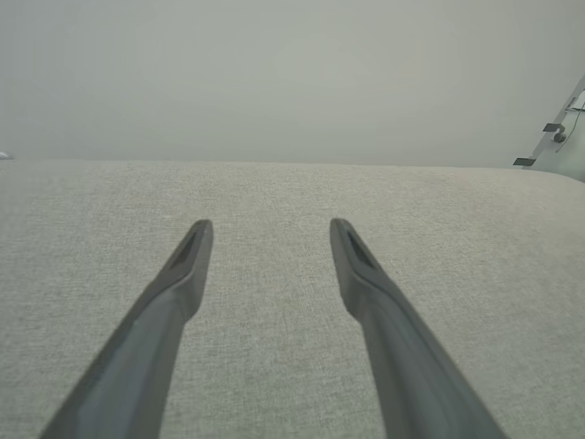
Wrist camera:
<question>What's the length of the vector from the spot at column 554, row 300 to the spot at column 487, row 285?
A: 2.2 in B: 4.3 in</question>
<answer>A</answer>
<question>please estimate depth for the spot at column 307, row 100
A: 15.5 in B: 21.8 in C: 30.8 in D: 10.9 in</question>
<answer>B</answer>
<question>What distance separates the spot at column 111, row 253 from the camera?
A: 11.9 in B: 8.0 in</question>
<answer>B</answer>
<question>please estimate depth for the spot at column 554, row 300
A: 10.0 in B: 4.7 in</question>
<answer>A</answer>
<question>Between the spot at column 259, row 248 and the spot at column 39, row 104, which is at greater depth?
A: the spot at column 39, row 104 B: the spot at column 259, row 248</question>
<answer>A</answer>
